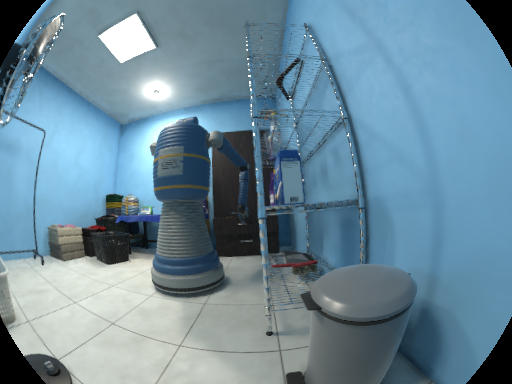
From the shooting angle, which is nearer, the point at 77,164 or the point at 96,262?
the point at 96,262

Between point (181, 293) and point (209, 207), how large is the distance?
1.632 meters

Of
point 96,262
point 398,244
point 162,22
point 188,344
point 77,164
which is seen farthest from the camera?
point 77,164

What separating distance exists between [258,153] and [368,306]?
581 millimetres

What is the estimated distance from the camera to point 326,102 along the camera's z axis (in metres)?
0.860

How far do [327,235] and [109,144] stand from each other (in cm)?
379.6

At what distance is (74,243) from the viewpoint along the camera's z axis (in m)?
1.197

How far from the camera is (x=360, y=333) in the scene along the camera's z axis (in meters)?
0.179

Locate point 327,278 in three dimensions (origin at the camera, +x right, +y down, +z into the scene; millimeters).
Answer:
(162, 196, 331)

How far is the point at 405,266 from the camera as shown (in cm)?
35.4

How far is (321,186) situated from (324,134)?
0.357 meters

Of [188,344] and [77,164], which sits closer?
[188,344]

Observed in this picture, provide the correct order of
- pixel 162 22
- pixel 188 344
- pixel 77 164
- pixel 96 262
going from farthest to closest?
pixel 77 164, pixel 96 262, pixel 162 22, pixel 188 344

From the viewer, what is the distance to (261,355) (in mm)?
424

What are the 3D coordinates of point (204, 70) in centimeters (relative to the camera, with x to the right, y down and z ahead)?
(-72.1, -170.1, 190.6)

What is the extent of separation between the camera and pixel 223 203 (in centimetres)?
205.9

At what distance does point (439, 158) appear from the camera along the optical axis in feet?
0.777

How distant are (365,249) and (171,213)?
1.168m

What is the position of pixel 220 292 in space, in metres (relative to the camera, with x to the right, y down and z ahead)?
(-0.242, 0.685, 1.014)

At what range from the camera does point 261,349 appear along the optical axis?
46.0cm

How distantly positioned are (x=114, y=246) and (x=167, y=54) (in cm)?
240.0

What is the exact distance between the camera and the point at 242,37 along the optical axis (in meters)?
1.418
